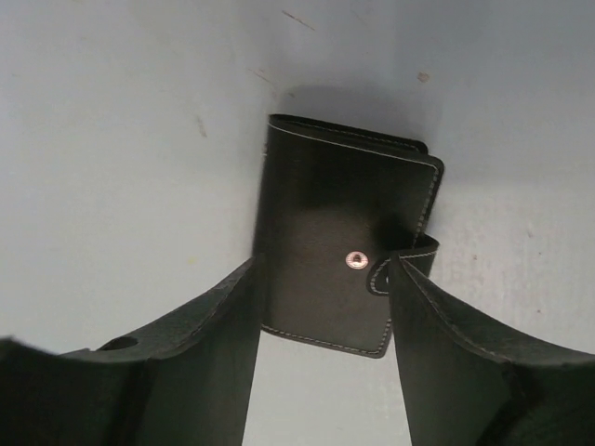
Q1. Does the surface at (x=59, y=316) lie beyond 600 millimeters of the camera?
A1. no

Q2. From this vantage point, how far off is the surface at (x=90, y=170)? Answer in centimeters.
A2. The camera sees the surface at (x=90, y=170) at a depth of 22.1 centimeters.

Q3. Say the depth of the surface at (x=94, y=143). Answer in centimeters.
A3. In camera coordinates, the surface at (x=94, y=143) has a depth of 21.4 centimeters.

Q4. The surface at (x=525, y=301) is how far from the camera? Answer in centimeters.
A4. Measured from the camera, the surface at (x=525, y=301) is 18.6 centimeters away.

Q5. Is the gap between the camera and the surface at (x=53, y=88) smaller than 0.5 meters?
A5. yes

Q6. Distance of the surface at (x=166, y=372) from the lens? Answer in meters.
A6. The distance from the camera to the surface at (x=166, y=372) is 0.062 meters.

